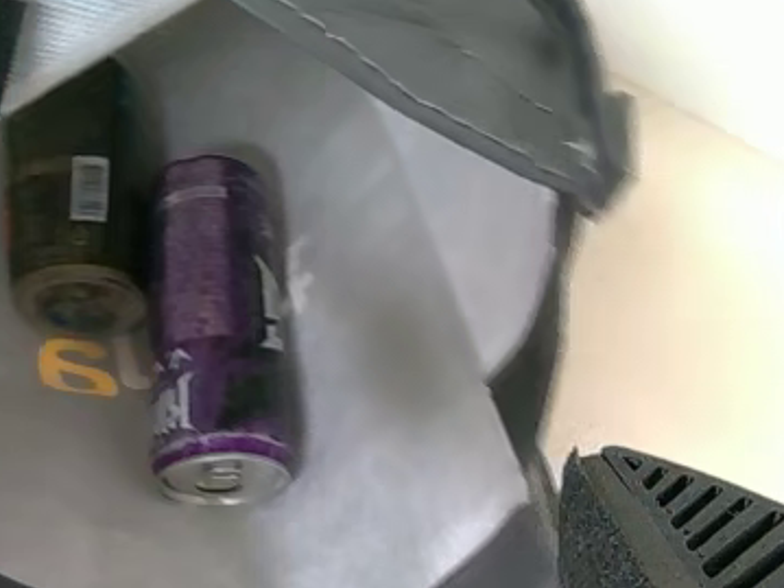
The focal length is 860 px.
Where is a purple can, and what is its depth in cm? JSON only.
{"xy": [226, 390], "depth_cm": 33.9}
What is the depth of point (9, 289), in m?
0.381
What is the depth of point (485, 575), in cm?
28.4
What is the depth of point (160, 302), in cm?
36.3
